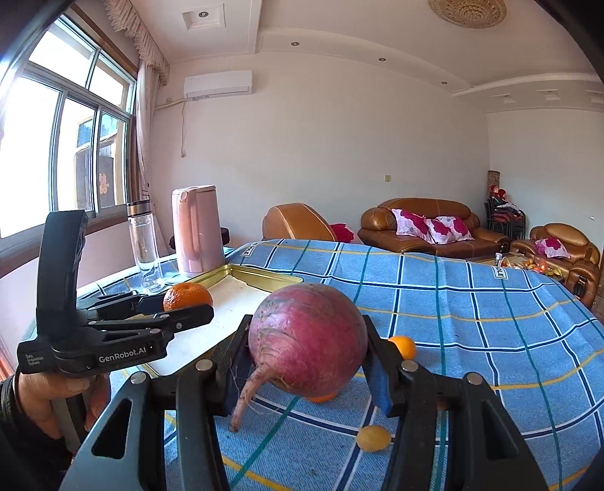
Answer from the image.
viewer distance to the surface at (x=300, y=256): 55.4 cm
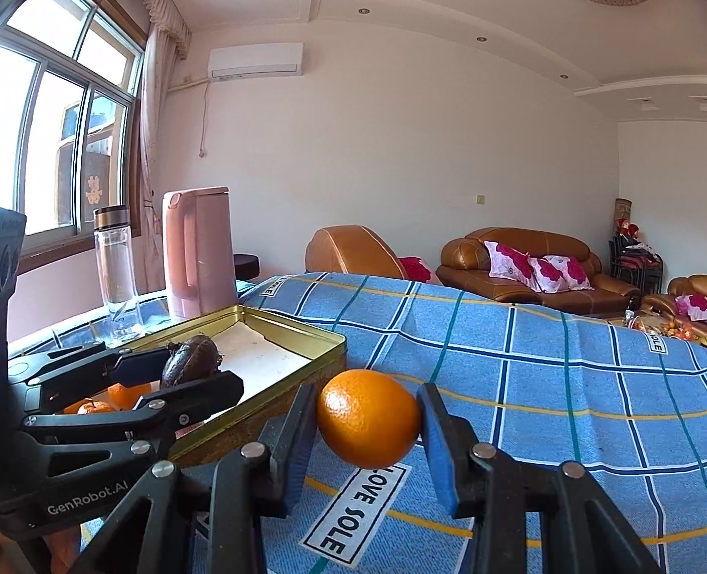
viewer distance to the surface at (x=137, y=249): 190.6 cm
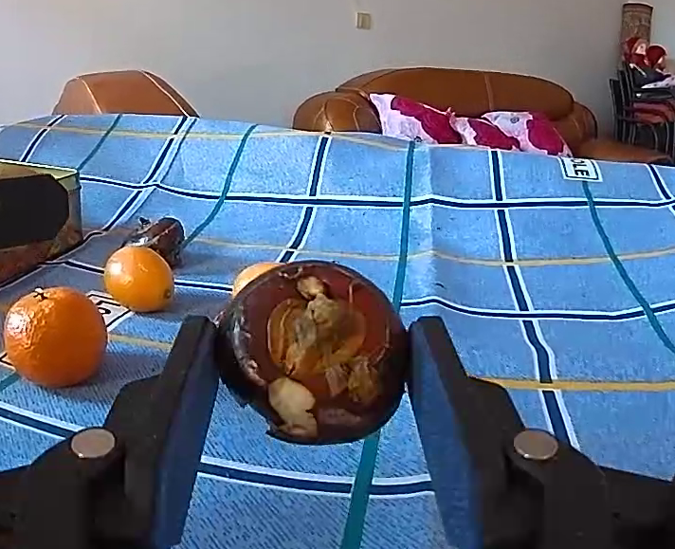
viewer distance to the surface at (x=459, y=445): 8.5 cm
